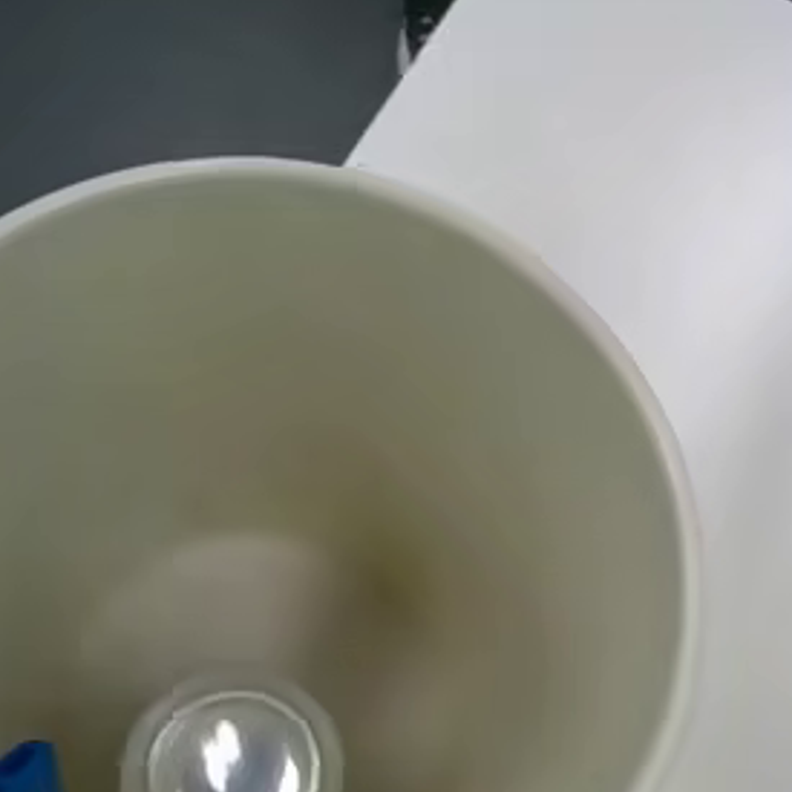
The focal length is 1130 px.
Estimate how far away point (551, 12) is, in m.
0.672
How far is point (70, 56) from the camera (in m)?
1.461
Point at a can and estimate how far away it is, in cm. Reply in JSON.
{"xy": [246, 784], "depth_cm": 40.0}
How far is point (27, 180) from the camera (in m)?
1.378
